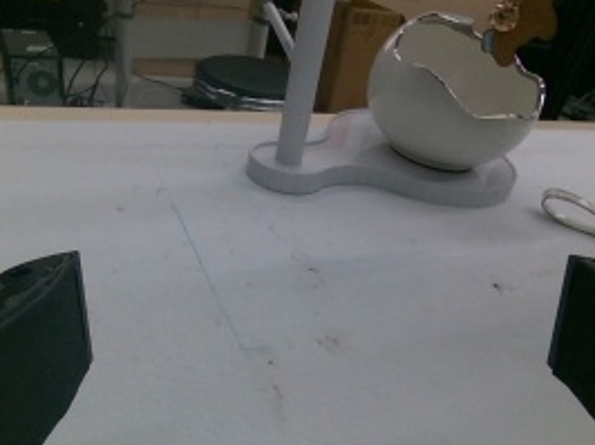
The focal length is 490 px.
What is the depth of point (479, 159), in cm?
37.7
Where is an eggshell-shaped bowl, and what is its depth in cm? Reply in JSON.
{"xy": [457, 106], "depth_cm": 34.0}
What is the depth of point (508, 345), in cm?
25.4
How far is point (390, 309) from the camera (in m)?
0.261
